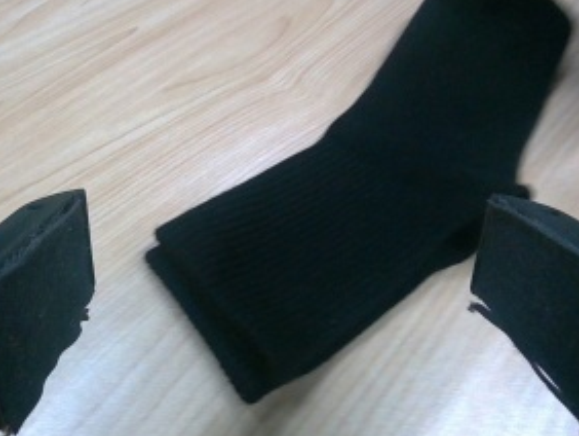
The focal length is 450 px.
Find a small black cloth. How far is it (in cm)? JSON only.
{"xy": [298, 256], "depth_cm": 16.6}
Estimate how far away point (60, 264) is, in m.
0.085
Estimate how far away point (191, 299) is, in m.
0.164
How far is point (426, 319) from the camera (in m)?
0.167
